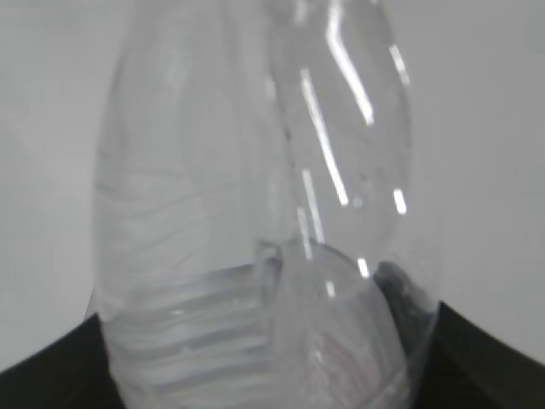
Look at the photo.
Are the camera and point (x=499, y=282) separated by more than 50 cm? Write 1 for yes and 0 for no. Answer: 0
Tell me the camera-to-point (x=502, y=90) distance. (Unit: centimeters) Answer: 36.5 cm
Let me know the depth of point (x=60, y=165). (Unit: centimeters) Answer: 45.7 cm
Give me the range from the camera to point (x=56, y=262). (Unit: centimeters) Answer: 45.7 cm
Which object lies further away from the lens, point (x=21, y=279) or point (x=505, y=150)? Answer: point (x=21, y=279)
